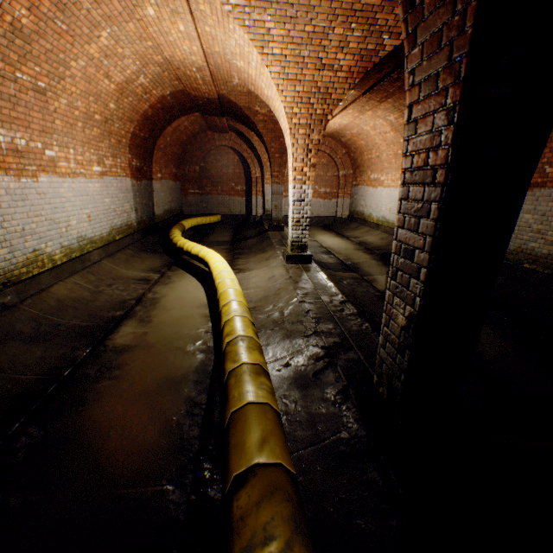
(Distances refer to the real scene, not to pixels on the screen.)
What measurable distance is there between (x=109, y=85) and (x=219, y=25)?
2.98 metres

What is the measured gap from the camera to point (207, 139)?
14.3 metres

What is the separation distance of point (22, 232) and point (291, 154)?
4.98 metres

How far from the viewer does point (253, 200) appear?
1570cm

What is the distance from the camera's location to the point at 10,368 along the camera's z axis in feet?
10.4

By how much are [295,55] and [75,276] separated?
18.7 ft

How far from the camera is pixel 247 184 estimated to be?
15930 millimetres

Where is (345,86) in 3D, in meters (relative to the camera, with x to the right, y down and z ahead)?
(1.29, -3.56, 5.18)

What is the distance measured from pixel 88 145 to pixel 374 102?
7866 mm

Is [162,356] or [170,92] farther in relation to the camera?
[170,92]

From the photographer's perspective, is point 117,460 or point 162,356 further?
point 162,356

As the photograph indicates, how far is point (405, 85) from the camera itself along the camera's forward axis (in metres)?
1.70

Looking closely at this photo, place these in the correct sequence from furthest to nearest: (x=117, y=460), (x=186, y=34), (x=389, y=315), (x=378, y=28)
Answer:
(x=186, y=34), (x=378, y=28), (x=117, y=460), (x=389, y=315)

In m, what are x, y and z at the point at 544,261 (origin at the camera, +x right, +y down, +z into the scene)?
(5.48, -0.31, 5.64)

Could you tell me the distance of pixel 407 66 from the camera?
5.45ft

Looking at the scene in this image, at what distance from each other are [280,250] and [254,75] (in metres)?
4.14

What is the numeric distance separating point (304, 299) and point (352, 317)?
89 centimetres

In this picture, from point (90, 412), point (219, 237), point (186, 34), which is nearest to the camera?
point (90, 412)

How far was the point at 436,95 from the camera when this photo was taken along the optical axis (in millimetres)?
1447

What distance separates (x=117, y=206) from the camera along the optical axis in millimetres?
7680

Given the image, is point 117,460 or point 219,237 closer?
point 117,460

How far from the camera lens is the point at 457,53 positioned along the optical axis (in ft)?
4.21

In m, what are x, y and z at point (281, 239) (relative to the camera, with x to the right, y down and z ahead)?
(0.16, -1.27, 9.57)
